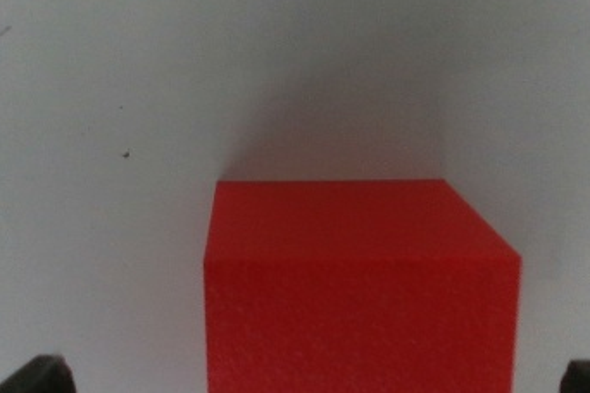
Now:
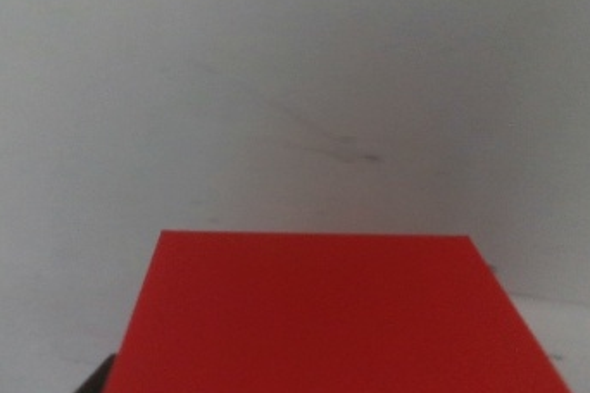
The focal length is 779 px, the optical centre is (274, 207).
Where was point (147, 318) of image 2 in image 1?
on the gripper
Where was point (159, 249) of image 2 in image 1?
moved
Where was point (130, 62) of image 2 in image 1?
out of view
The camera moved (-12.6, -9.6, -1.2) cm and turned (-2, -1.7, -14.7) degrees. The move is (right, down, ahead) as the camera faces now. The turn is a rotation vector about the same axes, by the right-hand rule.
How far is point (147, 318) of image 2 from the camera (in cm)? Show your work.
Same point in image 1: it moves with the camera, so can't triangulate
Depth ≈ 10.4 cm
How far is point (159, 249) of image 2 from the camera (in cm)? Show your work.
Same point in image 1: it moved, so can't triangulate
Depth ≈ 12.7 cm
